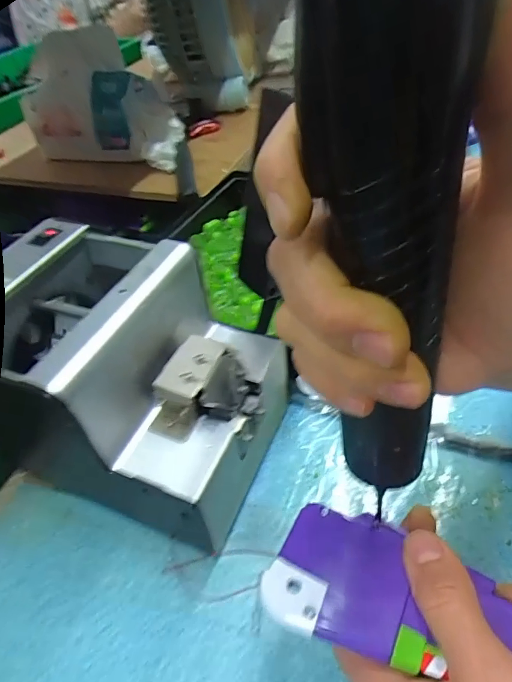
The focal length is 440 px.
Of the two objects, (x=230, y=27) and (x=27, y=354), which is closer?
(x=27, y=354)

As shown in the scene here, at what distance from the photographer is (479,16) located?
0.305 feet

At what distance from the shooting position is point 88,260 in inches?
12.22

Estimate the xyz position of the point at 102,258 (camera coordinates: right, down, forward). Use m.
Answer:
(-0.107, -0.058, 0.305)

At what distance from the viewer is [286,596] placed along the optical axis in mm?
179

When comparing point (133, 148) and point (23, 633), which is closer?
point (23, 633)

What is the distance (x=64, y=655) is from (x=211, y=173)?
1.663 ft

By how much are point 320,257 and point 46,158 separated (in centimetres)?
64.2

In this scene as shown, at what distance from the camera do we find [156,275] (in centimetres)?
25.4

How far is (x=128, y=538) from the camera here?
28.9 centimetres

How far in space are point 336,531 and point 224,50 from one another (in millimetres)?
681

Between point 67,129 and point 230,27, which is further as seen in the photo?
point 230,27

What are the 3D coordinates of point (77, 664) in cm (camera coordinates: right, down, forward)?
(-10.0, 18.2, 24.5)

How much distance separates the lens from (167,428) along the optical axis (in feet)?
0.829

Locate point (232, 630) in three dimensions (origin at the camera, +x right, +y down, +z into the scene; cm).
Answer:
(-1.4, 16.5, 24.9)

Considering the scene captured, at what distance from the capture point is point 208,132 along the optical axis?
641 millimetres

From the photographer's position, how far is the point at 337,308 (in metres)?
0.120

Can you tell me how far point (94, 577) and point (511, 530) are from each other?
265 mm

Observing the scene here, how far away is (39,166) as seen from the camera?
24.61 inches

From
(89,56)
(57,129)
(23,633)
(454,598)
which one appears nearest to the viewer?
(454,598)

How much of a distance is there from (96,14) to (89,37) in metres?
1.563

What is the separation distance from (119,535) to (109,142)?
501 mm

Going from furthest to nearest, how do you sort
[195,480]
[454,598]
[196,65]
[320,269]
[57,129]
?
1. [196,65]
2. [57,129]
3. [195,480]
4. [454,598]
5. [320,269]
